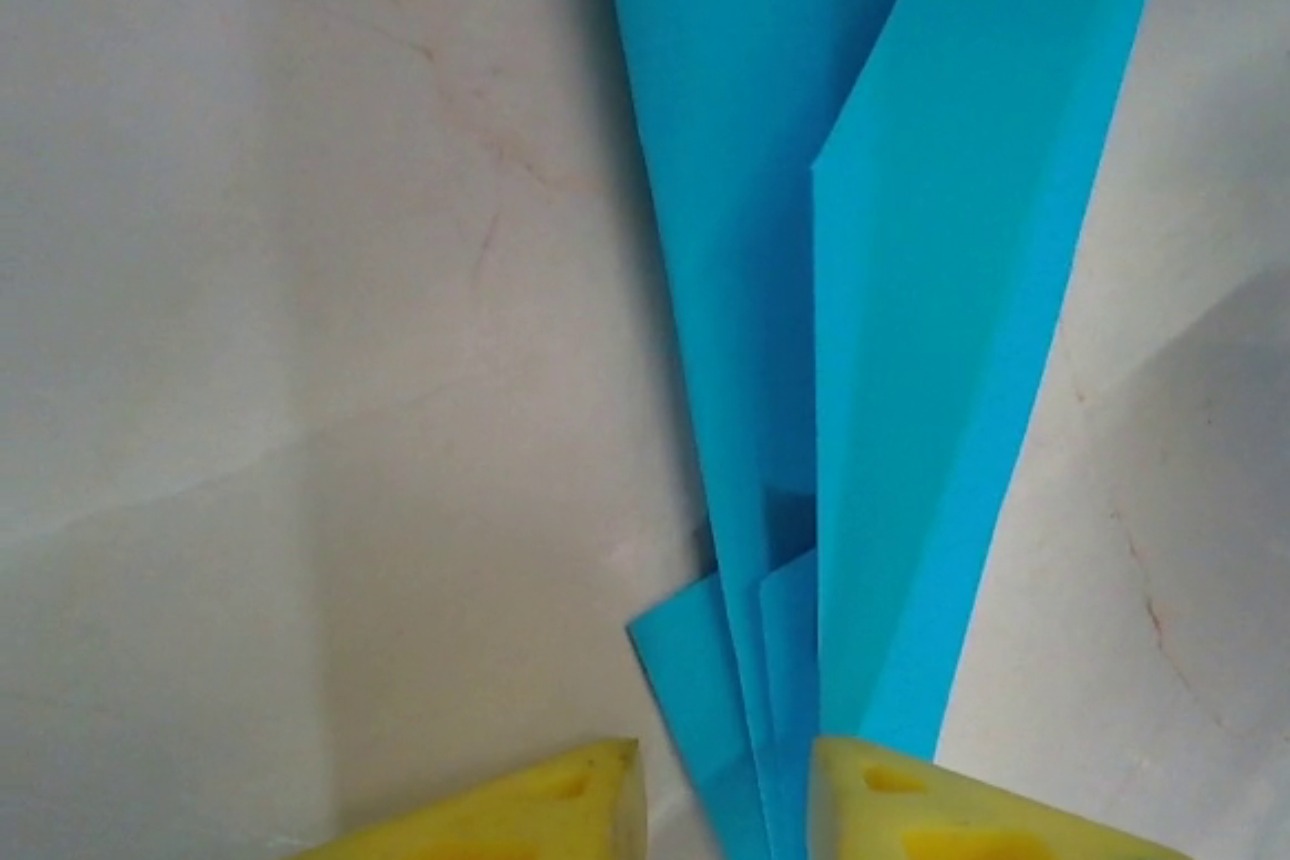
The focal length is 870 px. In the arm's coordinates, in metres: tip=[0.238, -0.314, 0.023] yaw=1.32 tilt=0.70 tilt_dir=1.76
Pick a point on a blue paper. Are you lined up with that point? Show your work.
Blue paper: at (954, 176)
Going straight down, the gripper lands at: (695, 761)
Gap right in the image ≈ 0.023 m
Gap up in the image ≈ 0.064 m
Image right, in the arm's axes = (cos(yaw), sin(yaw)) = (cos(1.32), sin(1.32)) = (0.248, 0.969)
Image up, in the arm's axes = (-sin(yaw), cos(yaw)) = (-0.969, 0.248)
Move = gap right × image right + gap up × image up = 0.023 × (0.248, 0.969) + 0.064 × (-0.969, 0.248) = (-0.056, 0.038) m
New position = tip + move = (0.238, -0.314) + (-0.056, 0.038) = (0.182, -0.276) m
Distance to move = √((-0.056)² + 0.038²) = 0.068 m
Lined up (within 0.02 m)? 0.068 ≥ 0.02, so no
